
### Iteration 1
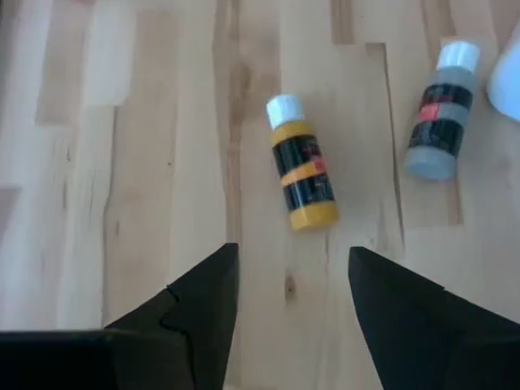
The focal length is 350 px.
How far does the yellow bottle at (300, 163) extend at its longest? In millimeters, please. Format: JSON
{"result_mm": 102}
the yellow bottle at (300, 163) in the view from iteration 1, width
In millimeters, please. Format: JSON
{"result_mm": 32}

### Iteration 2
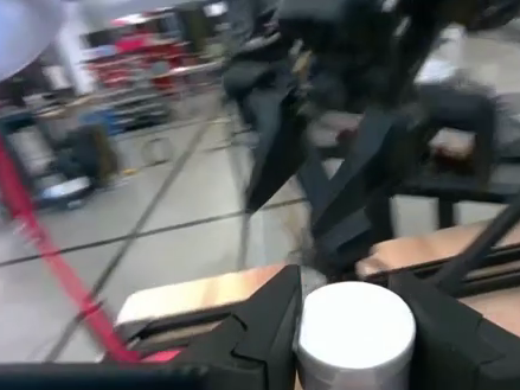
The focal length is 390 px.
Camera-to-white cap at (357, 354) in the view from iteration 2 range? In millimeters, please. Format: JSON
{"result_mm": 77}
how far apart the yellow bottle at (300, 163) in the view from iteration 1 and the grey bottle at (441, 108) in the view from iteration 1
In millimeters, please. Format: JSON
{"result_mm": 104}
